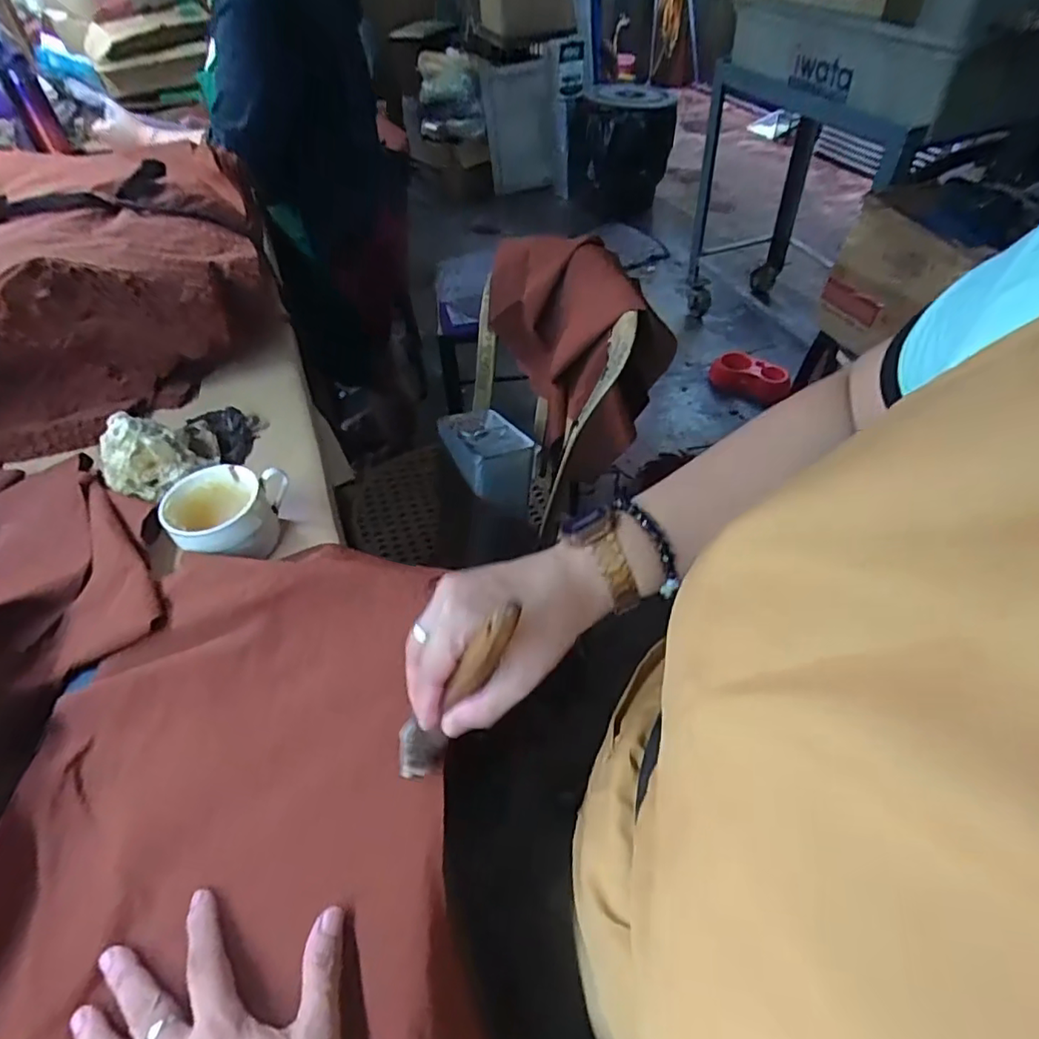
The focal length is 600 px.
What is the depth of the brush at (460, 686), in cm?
35.1
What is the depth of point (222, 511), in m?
0.525
